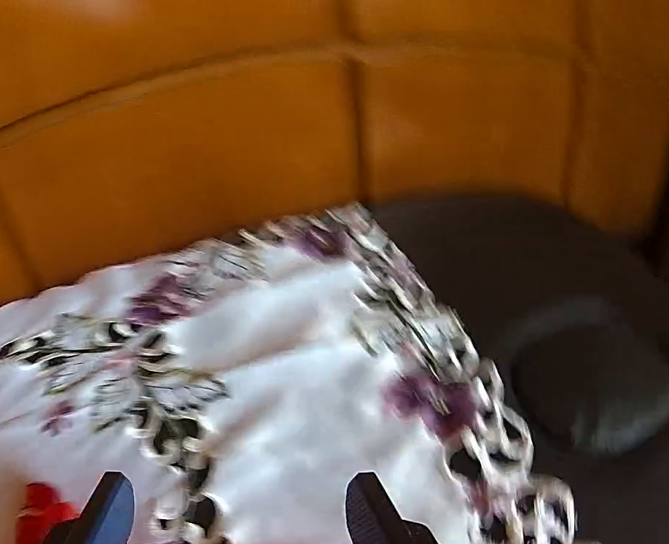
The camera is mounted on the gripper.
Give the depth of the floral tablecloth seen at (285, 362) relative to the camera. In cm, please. Maybe 29.0 cm.
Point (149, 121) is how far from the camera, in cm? 38.9 cm.
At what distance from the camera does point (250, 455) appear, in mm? Roughly 232 mm.
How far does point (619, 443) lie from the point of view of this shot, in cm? About 23.5 cm.
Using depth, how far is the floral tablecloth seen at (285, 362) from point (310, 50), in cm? That's roughly 31.5 cm.
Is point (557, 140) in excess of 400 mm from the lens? yes
